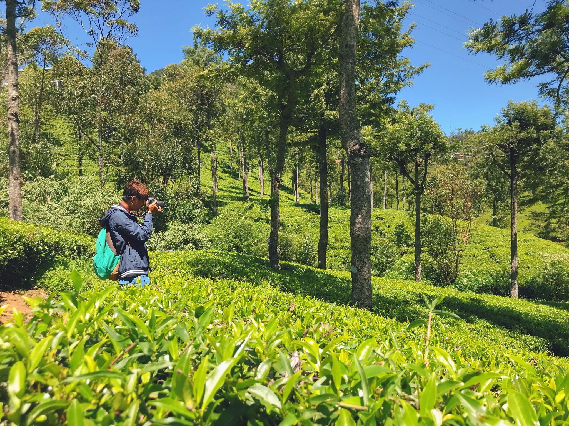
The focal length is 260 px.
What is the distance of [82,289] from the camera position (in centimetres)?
154

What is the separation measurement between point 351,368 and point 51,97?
28.9 meters

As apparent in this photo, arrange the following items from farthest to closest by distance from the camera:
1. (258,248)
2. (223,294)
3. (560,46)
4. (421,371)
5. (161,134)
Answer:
(161,134), (258,248), (560,46), (223,294), (421,371)

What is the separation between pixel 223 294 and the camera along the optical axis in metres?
2.94

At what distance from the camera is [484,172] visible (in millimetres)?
31266

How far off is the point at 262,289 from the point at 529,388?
3.13 metres

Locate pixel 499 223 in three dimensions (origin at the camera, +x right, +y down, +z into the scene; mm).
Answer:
(25298, 1225, 30750)

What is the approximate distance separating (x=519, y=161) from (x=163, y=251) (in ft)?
55.1

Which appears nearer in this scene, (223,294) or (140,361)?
(140,361)

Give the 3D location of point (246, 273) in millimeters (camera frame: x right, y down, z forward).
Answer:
(-884, 1432, 6141)

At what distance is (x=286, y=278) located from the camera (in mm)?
6887

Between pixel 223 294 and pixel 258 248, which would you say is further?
pixel 258 248

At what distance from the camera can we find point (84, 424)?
662 mm

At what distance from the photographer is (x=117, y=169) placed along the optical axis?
1884 cm

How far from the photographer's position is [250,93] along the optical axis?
965cm

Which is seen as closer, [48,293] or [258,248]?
[48,293]

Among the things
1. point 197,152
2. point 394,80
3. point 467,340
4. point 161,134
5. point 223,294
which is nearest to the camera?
point 223,294

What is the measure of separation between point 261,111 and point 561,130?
39.8 ft

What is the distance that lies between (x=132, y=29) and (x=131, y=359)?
101 ft

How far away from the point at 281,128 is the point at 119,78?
1953 centimetres

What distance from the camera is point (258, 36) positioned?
7.47 meters

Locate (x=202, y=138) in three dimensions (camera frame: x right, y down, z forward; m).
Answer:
(-7.41, -6.73, 23.69)

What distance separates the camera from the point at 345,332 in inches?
76.7
